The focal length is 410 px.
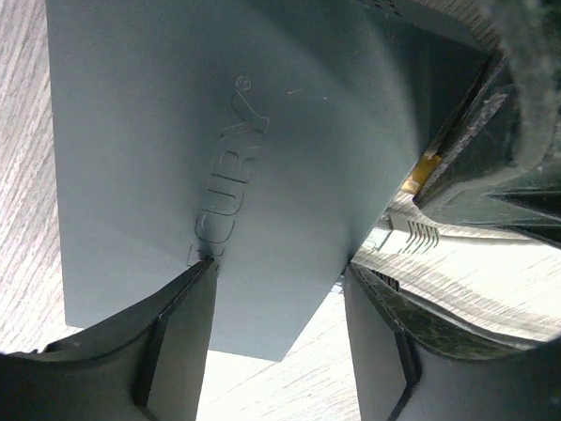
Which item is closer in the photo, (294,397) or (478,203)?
(478,203)

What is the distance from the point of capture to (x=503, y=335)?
0.226 metres

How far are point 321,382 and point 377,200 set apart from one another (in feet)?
0.614

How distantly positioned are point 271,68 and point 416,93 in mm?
37

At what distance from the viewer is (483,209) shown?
0.347ft

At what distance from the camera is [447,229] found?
169mm

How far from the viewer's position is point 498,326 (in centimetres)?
22.0

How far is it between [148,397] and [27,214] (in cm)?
12.7

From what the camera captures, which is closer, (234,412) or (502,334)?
(502,334)

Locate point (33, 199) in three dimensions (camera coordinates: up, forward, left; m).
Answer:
(0.004, 0.161, 0.098)

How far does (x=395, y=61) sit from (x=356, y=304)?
65 millimetres

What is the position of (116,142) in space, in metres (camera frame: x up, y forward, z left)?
(0.019, 0.113, 0.045)

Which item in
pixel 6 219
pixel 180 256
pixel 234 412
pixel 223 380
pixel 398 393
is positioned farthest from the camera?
pixel 234 412

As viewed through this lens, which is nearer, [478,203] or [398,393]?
[398,393]

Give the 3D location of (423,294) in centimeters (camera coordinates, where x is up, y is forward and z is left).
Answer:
(-4.2, 20.1, -7.1)

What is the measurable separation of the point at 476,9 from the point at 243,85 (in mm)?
69

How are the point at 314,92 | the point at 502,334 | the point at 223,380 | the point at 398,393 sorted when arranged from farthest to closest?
the point at 223,380 → the point at 502,334 → the point at 314,92 → the point at 398,393

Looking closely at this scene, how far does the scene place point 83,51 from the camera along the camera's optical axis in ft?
0.315

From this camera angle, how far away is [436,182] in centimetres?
11.4

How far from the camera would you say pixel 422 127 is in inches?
4.26

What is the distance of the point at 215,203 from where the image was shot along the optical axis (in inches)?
5.00

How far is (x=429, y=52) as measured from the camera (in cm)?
9.5

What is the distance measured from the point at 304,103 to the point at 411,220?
0.079 m
